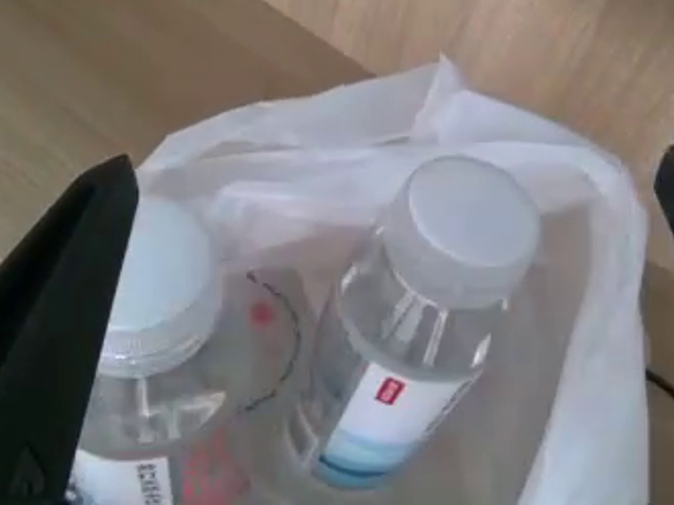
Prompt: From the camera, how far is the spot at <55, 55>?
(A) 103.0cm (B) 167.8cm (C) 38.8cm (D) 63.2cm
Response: (C) 38.8cm

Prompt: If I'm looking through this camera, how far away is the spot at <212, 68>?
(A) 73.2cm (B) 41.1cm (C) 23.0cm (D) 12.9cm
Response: (B) 41.1cm

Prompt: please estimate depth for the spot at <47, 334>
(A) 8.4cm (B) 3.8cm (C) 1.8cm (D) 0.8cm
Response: (A) 8.4cm

